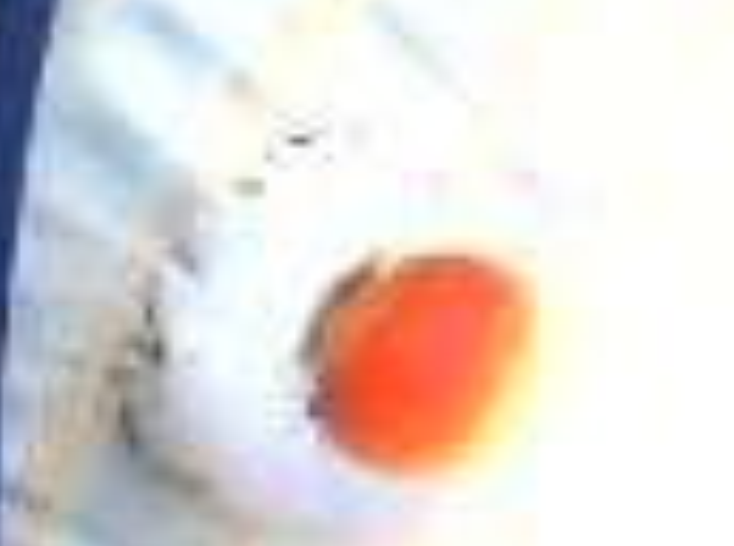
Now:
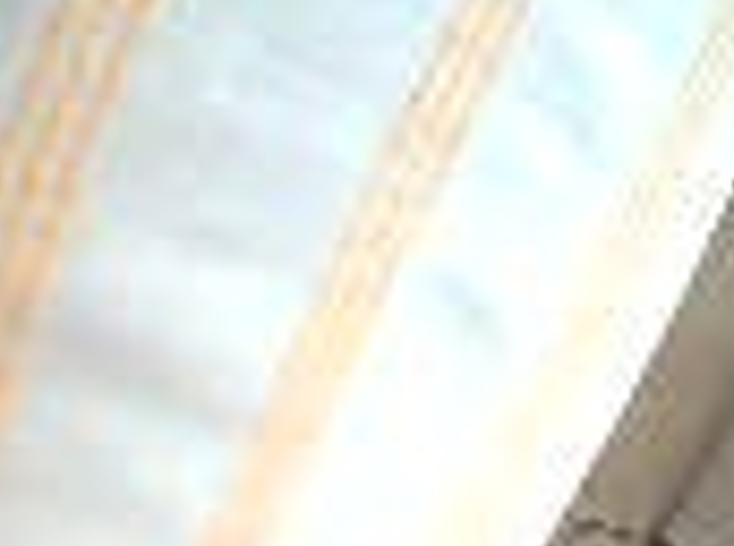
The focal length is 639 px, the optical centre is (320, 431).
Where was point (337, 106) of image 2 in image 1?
[685, 493]
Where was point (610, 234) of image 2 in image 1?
out of view
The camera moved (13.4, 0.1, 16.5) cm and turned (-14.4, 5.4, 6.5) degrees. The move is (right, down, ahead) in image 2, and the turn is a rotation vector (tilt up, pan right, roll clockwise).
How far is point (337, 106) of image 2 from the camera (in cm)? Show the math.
Match in image 1: (685, 493)
Lens distortion: too large to triangulate
Depth by eye ≈ 10.8 cm
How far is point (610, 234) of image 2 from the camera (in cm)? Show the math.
Match in image 1: out of view, so can't triangulate
Depth by eye ≈ 14.4 cm
